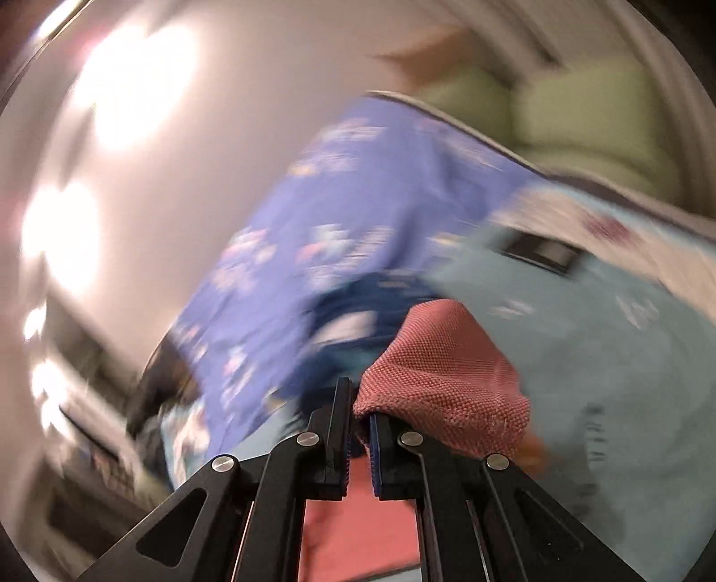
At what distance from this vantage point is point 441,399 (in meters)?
0.10

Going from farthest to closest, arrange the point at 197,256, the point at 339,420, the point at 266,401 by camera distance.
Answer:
the point at 197,256 → the point at 266,401 → the point at 339,420

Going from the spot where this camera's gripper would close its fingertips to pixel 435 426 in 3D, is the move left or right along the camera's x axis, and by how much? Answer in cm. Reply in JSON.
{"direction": "right", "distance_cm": 2.6}

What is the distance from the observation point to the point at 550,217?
37.2 cm

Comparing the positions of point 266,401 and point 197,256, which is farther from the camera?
point 197,256

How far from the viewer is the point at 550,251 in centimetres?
32.3

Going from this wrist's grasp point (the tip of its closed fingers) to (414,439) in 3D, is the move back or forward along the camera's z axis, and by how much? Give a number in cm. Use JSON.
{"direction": "back", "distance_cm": 5.6}

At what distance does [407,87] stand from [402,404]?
1135 mm

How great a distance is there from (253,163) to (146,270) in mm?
784

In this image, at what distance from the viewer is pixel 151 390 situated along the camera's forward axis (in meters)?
1.08

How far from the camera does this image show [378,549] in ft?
0.56

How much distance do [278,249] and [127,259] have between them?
0.96 meters

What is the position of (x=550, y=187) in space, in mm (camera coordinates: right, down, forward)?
(382, -253, 419)

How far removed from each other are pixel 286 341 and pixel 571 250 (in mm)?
684

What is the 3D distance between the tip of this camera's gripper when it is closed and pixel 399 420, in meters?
0.04

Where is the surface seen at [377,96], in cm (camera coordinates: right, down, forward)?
(6.5, -83.6, 83.0)

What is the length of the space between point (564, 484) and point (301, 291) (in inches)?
29.63

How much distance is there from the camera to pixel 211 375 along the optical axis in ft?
3.37

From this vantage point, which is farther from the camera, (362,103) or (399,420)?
(362,103)

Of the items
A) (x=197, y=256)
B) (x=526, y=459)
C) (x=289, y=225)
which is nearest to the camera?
(x=526, y=459)

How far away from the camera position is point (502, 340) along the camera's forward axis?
10.30 inches

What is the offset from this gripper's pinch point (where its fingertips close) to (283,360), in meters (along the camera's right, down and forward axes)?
(-0.204, 0.088, 0.579)

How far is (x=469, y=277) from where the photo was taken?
14.98 inches

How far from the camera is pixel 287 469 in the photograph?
0.199 feet

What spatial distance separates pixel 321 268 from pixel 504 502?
76.5cm

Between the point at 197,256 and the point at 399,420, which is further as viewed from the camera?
the point at 197,256

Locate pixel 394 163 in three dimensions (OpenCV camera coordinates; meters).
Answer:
(0.106, -0.461, 0.760)
